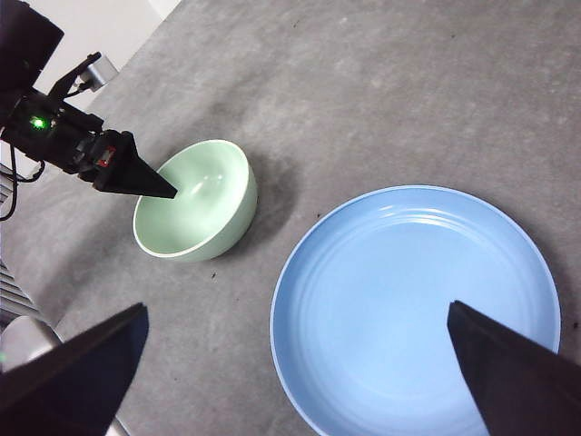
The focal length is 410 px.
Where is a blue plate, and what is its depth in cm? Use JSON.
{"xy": [369, 282], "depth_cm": 32.8}
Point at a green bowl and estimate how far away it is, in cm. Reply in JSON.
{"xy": [194, 226], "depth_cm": 45.5}
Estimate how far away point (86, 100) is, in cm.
75.3
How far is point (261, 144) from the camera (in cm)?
47.7
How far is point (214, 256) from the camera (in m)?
0.393
